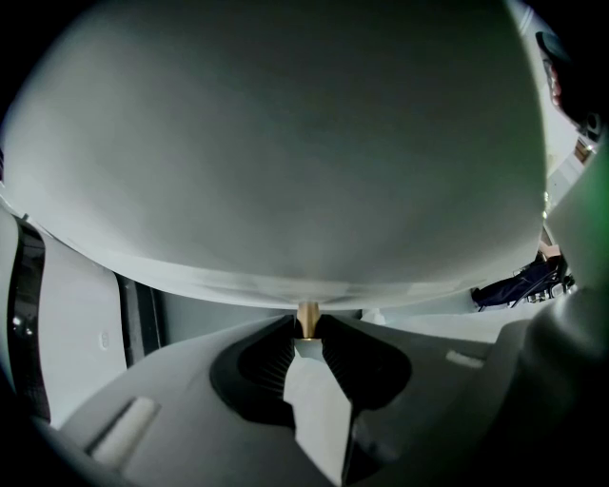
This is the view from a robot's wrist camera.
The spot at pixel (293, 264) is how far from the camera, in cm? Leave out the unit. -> 6.7
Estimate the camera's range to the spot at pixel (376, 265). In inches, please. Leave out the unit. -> 2.8
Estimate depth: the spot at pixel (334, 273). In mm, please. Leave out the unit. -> 75
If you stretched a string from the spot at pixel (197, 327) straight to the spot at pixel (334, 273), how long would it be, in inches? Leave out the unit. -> 30.0
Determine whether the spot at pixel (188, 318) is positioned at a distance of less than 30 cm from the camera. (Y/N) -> N
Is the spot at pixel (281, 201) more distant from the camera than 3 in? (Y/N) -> N
